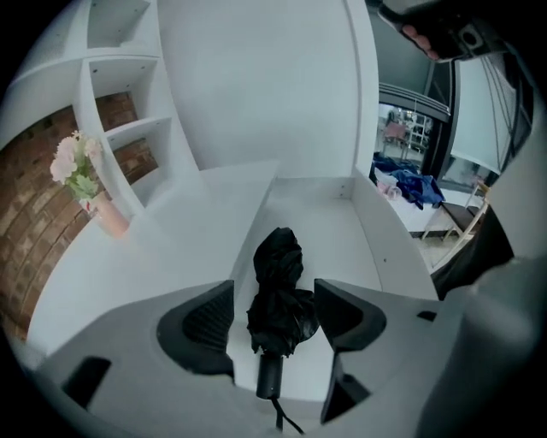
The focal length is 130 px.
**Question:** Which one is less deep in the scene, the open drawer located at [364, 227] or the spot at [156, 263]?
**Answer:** The spot at [156, 263].

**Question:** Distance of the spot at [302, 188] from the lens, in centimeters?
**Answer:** 43.4 cm.

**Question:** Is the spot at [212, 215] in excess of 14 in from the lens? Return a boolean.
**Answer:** False

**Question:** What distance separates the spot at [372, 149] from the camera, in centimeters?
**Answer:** 54.9 cm.

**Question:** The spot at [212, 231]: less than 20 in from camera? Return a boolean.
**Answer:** True

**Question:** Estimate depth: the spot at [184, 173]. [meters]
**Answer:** 0.485 m.

